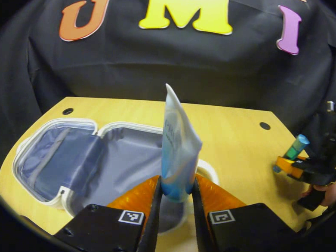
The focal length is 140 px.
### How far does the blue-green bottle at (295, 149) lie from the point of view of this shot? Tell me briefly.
0.215 metres.

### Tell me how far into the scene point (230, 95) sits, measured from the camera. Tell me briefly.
It's 0.510 metres away.

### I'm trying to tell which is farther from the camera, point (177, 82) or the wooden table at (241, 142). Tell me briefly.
Point (177, 82) is farther.

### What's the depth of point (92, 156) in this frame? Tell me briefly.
It's roughly 0.254 metres from the lens.

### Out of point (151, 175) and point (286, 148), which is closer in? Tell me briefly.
Pretty sure it's point (151, 175).

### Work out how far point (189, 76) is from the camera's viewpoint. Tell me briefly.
Close to 0.474 metres.

